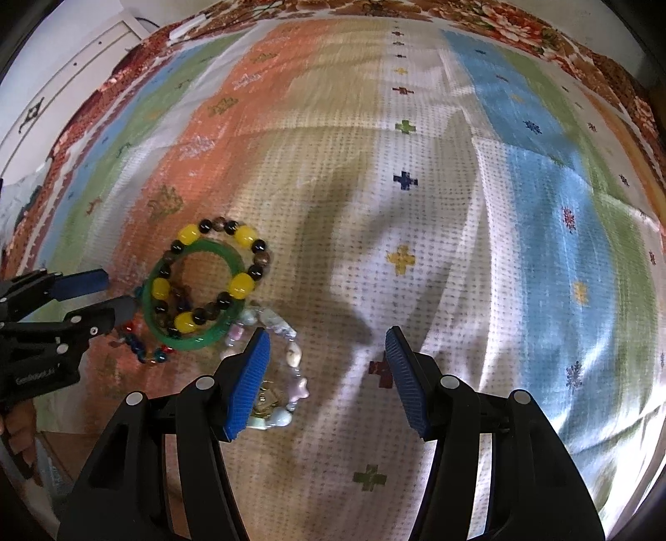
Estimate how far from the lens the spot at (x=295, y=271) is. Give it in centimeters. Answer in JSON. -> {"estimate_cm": 14.3}
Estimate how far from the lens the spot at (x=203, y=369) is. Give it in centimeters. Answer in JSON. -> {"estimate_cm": 12.8}
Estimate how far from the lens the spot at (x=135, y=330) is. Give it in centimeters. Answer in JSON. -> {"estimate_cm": 14.2}
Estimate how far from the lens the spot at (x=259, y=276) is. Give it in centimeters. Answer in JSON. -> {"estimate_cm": 13.8}
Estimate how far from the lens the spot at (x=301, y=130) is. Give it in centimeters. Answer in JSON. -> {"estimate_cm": 18.4}
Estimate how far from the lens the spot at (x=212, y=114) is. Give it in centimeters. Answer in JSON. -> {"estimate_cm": 21.9}
